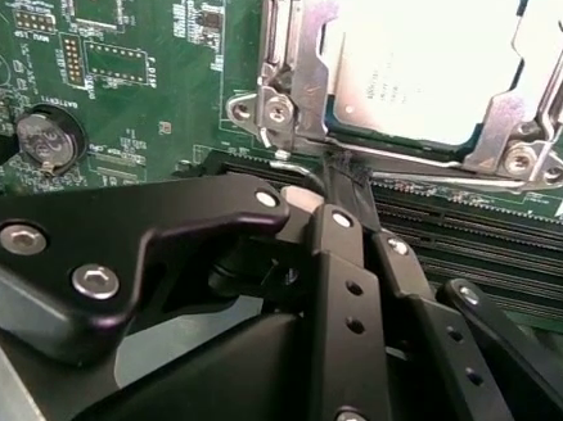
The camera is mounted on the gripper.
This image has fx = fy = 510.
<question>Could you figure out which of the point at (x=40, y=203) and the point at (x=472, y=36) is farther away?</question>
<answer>The point at (x=472, y=36)</answer>
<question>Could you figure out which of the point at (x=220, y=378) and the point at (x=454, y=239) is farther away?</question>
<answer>The point at (x=454, y=239)</answer>
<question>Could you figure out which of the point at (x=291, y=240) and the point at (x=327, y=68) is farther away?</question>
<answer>The point at (x=327, y=68)</answer>
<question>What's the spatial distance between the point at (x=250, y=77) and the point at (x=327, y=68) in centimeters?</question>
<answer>2.6 centimetres</answer>
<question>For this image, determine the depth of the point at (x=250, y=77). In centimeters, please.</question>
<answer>15.0 centimetres</answer>
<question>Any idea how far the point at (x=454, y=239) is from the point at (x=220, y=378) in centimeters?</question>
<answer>11.0 centimetres</answer>
